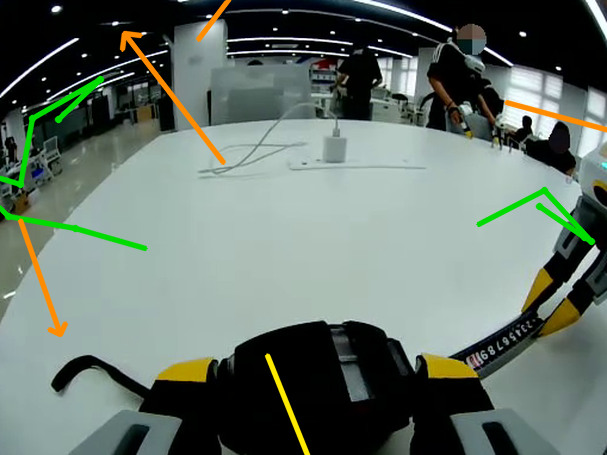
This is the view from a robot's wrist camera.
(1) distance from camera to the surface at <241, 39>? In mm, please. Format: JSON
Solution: {"result_mm": 4820}
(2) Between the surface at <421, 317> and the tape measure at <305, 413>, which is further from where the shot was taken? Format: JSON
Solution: {"result": "surface at <421, 317>"}
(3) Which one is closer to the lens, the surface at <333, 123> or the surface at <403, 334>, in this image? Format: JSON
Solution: {"result": "surface at <403, 334>"}
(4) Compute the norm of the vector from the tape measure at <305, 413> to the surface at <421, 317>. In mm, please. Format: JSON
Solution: {"result_mm": 154}
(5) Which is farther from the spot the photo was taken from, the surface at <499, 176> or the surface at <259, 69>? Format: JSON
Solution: {"result": "surface at <259, 69>"}
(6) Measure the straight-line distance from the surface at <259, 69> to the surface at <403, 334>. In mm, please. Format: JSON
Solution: {"result_mm": 1147}
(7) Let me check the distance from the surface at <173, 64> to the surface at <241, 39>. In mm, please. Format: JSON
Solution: {"result_mm": 2714}
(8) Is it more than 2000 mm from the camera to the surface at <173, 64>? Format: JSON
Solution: {"result": true}
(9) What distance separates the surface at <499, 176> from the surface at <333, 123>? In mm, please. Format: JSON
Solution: {"result_mm": 650}
